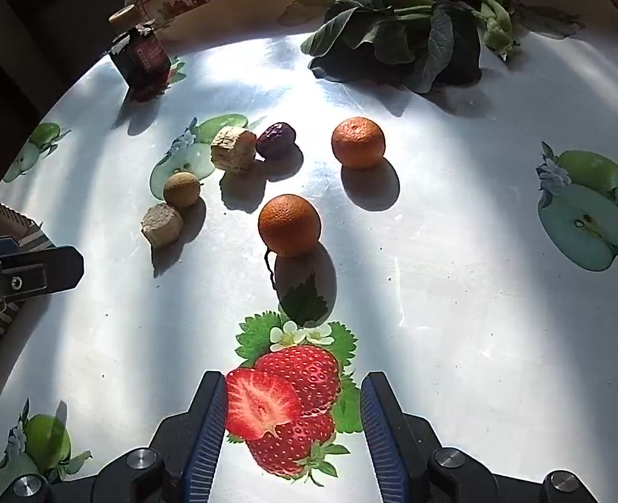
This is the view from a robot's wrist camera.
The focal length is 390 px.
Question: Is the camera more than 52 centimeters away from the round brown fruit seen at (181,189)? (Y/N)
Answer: N

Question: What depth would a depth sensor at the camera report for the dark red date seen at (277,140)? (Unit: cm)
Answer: 24.3

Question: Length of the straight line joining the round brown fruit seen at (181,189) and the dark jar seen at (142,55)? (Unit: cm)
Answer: 24.3

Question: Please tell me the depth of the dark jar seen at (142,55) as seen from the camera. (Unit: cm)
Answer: 36.8

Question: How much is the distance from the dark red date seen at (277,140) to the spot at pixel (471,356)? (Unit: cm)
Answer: 17.0

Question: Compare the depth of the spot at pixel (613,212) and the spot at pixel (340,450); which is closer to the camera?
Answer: spot at pixel (340,450)

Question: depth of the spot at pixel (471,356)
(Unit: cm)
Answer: 15.7

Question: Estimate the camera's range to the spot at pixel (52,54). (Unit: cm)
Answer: 150.5

